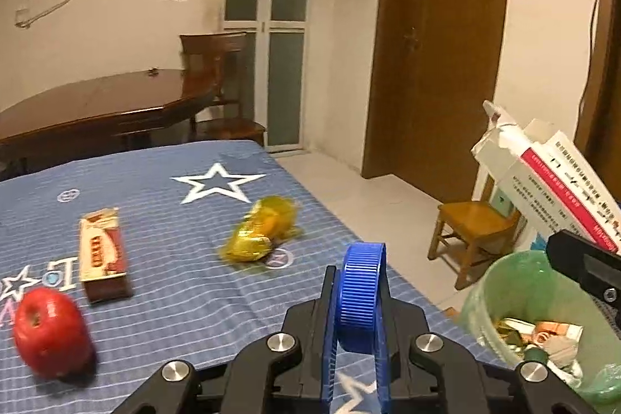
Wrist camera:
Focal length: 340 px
Prompt: Between the green-lined trash bin and the small brown box located at 102,255, which is at greater depth?
Response: I'd go with the green-lined trash bin.

Prompt: What's the yellow wrapper's width? [mm] No need to be exact.
Response: Around 48 millimeters across.

Prompt: What's the camera depth reading for the yellow wrapper? [mm] No need to be exact.
Response: Maybe 378 millimeters.

